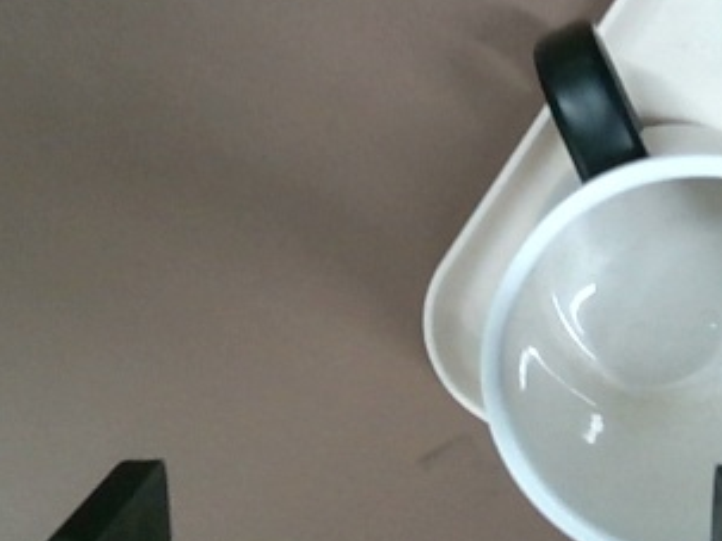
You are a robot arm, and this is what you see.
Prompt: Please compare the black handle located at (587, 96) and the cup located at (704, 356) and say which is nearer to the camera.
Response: the black handle

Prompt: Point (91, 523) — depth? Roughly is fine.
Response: 14 cm

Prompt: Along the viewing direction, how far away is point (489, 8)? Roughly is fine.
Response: 26 cm

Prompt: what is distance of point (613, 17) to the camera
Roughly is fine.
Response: 25 cm

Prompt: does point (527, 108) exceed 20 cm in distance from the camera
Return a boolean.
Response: true

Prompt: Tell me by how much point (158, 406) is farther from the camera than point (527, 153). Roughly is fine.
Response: 6 cm

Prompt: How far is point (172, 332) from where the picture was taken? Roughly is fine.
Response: 32 cm

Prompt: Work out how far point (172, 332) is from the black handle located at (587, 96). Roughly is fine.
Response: 18 cm

